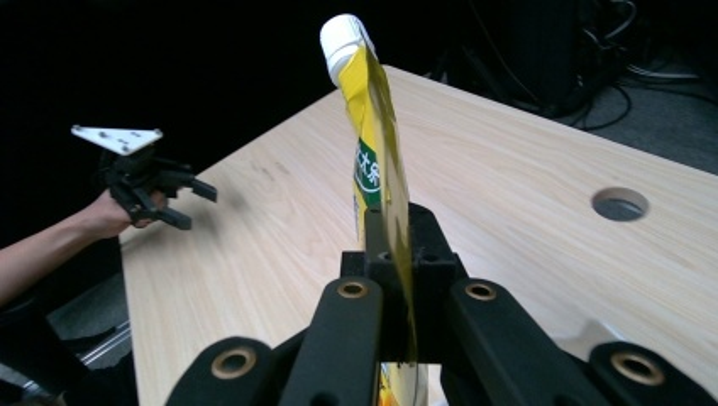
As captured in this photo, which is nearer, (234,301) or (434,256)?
(434,256)

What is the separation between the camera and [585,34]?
132.0cm

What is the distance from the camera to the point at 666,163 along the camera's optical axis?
39.4 centimetres

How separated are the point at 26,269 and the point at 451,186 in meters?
0.59

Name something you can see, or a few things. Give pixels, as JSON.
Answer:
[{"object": "white cap", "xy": [342, 39]}]

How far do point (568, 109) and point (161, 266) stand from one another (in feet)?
4.83

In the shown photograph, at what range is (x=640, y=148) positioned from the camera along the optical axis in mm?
1233

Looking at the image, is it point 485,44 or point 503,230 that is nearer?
point 503,230

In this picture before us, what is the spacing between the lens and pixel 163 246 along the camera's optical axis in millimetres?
570

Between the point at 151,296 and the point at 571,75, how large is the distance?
4.861 feet

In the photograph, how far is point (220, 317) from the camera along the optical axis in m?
0.43

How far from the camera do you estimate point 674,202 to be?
1.180 ft

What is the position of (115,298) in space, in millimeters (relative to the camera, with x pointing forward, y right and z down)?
(1438, -954, 378)

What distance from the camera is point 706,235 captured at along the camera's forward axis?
328mm

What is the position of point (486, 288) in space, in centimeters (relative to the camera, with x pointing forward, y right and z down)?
(7.2, 2.5, 1.7)

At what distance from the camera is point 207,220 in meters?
0.58

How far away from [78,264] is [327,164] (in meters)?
1.21

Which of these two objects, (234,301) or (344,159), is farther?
(344,159)
